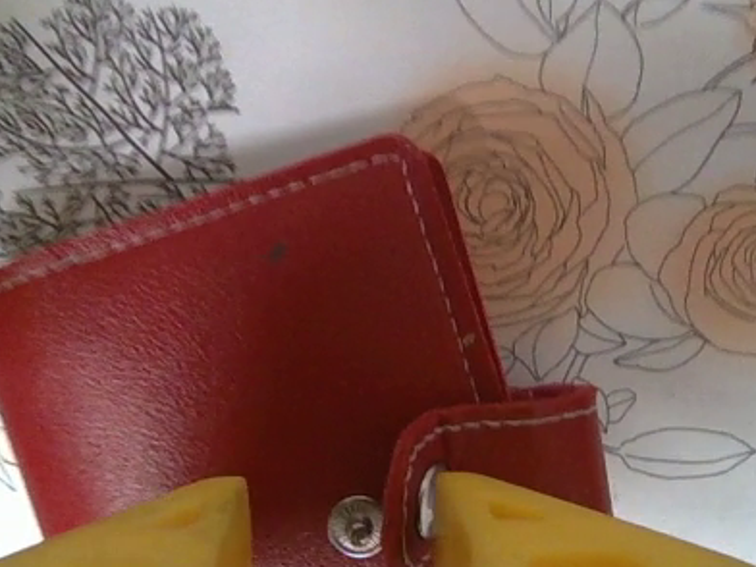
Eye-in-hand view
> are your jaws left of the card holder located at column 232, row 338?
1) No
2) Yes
1)
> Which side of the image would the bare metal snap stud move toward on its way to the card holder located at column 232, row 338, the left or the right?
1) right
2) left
2)
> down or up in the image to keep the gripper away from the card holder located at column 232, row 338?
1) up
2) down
2)
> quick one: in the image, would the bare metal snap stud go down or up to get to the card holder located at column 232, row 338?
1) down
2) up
2)
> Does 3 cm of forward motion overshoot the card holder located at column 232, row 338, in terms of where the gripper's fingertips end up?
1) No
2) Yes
2)
